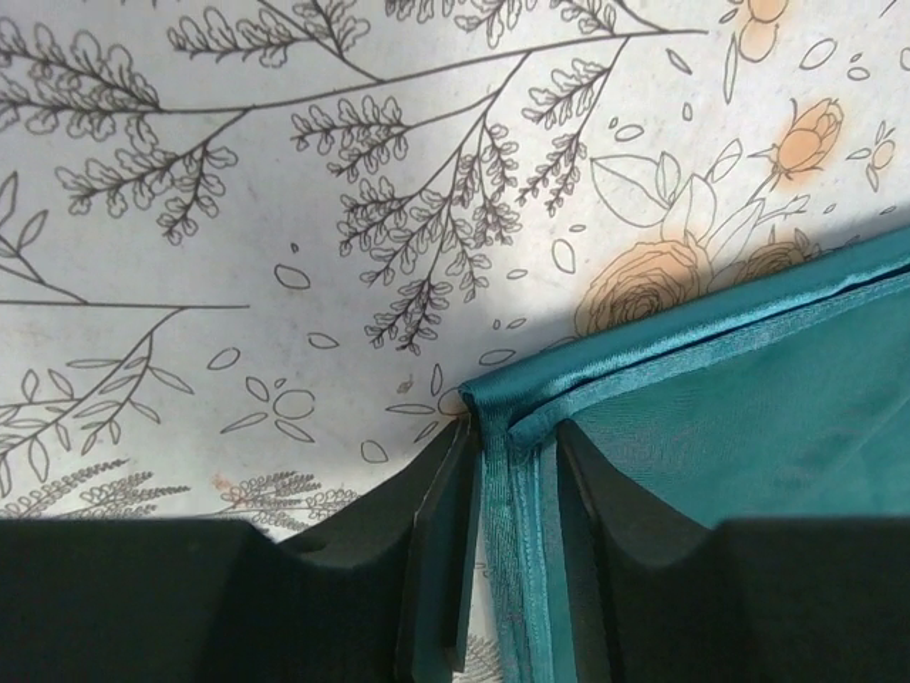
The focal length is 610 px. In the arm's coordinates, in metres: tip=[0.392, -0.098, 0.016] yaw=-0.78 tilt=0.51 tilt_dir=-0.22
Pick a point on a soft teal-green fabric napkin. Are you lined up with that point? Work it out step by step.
Soft teal-green fabric napkin: at (788, 399)
Going straight down, the gripper lands at: (512, 424)
Offset right in the image ≈ 0.101 m
Offset up in the image ≈ -0.028 m (measured parallel to the ground, though from here the point appears above the landing spot)
Image right, in the arm's axes = (cos(yaw), sin(yaw)) = (cos(-0.78), sin(-0.78)) = (0.711, -0.703)
Image up, in the arm's axes = (-sin(yaw), cos(yaw)) = (0.703, 0.711)
Move = offset right * image right + offset up * image up = 0.101 * (0.711, -0.703) + (-0.028) * (0.703, 0.711) = (0.052, -0.091) m
New position = tip + move = (0.392, -0.098) + (0.052, -0.091) = (0.444, -0.189) m
Length of the move = sqrt(0.052^2 + (-0.091)^2) = 0.105 m
Lined up (within 0.02 m)? 0.105 >= 0.02, so no
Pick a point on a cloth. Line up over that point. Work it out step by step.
Cloth: at (282, 207)
Going straight down, the gripper lands at: (512, 424)
Offset right in the image ≈ -0.041 m
Offset up in the image ≈ 0.061 m
Image right, in the arm's axes = (cos(yaw), sin(yaw)) = (cos(-0.78), sin(-0.78)) = (0.711, -0.703)
Image up, in the arm's axes = (-sin(yaw), cos(yaw)) = (0.703, 0.711)
Move = offset right * image right + offset up * image up = -0.041 * (0.711, -0.703) + 0.061 * (0.703, 0.711) = (0.014, 0.072) m
New position = tip + move = (0.392, -0.098) + (0.014, 0.072) = (0.406, -0.026) m
Length of the move = sqrt(0.014^2 + 0.072^2) = 0.073 m
Lined up to begin with (within 0.02 m)? 0.073 >= 0.02, so no
